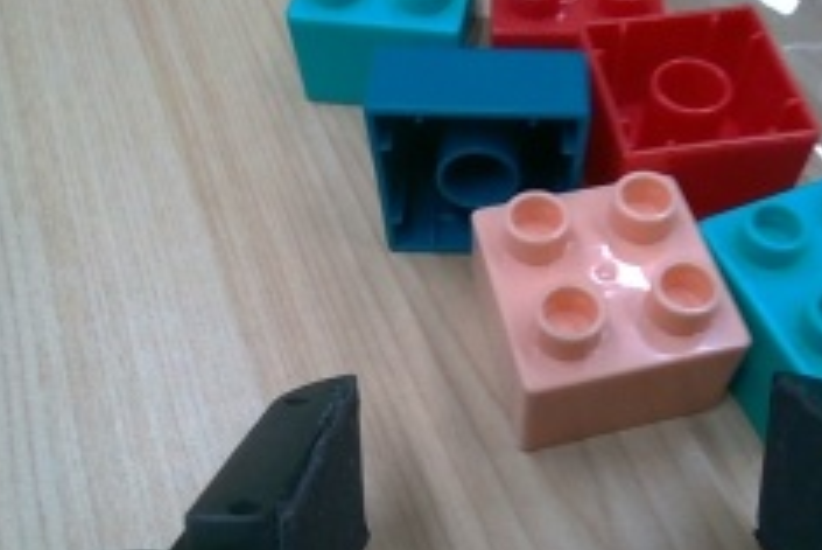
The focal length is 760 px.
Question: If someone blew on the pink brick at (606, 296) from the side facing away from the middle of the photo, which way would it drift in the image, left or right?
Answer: left

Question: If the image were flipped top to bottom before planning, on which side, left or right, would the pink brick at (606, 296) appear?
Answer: right

